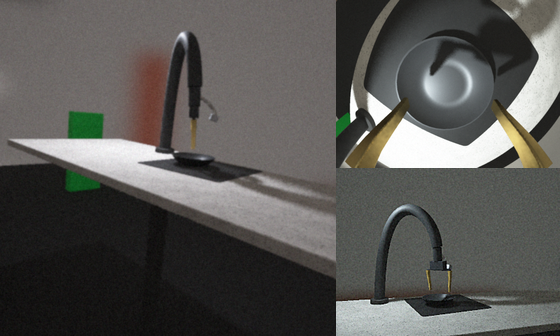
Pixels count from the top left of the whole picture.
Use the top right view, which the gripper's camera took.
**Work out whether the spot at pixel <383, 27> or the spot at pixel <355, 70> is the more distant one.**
the spot at pixel <355, 70>

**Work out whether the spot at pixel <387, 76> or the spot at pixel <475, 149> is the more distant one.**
the spot at pixel <475, 149>

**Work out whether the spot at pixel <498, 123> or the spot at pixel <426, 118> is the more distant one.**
the spot at pixel <498, 123>

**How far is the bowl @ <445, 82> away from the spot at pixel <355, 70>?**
roughly 26.0 cm

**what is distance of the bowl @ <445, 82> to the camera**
roughly 16.9 cm

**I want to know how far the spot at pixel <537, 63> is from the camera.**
roughly 15.8 cm

